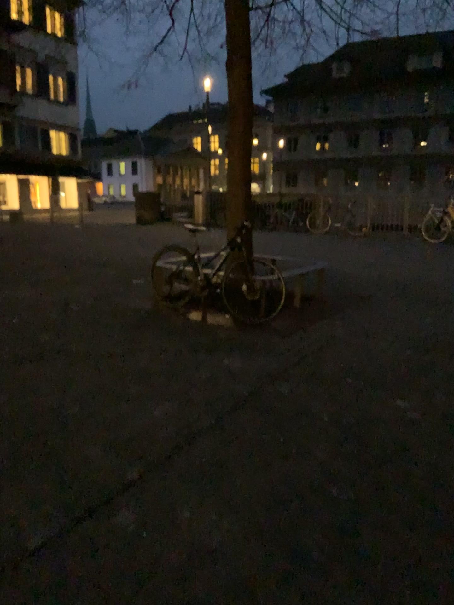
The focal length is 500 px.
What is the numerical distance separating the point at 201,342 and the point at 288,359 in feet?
2.62

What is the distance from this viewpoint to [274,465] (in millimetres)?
2455

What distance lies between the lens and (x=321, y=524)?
2018 mm

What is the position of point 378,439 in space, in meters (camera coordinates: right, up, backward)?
(0.83, -0.79, -2.76)

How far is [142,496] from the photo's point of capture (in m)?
2.17

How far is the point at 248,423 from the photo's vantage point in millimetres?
2912

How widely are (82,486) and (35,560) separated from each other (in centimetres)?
46

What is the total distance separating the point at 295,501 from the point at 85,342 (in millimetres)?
2620

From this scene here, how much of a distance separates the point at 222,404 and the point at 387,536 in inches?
54.7

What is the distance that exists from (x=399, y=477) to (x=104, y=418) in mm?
1614

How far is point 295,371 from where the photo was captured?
3.80 meters

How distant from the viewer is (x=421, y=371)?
152 inches

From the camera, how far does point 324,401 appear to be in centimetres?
325

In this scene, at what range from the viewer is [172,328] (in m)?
4.78

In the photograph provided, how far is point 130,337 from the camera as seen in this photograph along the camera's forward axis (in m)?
4.44

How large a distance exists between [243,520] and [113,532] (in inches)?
20.2

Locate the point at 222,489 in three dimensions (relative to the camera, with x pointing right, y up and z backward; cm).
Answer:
(-2, -86, -225)

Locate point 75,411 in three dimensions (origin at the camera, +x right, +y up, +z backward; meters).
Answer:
(-0.89, -0.68, -2.98)
